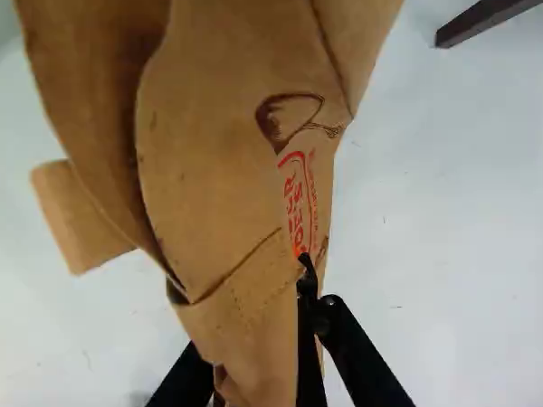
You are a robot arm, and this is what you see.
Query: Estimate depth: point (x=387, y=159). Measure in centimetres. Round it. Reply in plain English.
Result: The depth at point (x=387, y=159) is 47 centimetres.
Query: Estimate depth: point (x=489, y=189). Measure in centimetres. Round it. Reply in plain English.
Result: The depth at point (x=489, y=189) is 49 centimetres.
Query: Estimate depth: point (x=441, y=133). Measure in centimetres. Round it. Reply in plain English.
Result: The depth at point (x=441, y=133) is 46 centimetres.
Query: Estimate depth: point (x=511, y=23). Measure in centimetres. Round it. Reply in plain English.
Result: The depth at point (x=511, y=23) is 41 centimetres.
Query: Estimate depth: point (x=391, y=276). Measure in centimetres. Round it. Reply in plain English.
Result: The depth at point (x=391, y=276) is 53 centimetres.
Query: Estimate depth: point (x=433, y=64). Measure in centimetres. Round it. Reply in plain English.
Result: The depth at point (x=433, y=64) is 43 centimetres.
